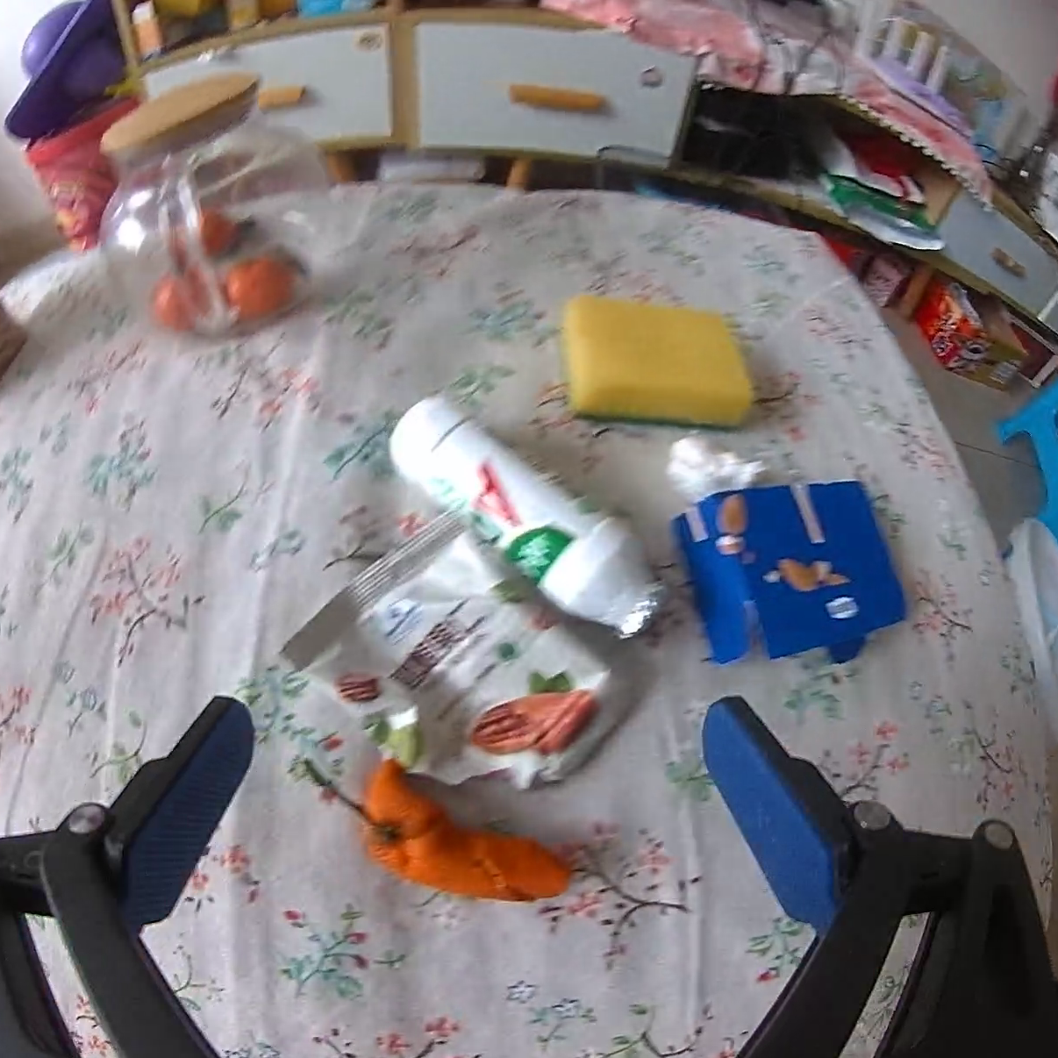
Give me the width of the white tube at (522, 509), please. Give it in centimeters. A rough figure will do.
3 cm

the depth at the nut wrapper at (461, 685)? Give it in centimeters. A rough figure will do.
18 cm

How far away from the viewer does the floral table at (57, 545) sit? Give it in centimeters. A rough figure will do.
20 cm

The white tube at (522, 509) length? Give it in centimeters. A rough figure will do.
12 cm

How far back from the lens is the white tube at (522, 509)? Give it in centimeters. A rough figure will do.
18 cm

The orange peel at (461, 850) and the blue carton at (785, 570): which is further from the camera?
the blue carton

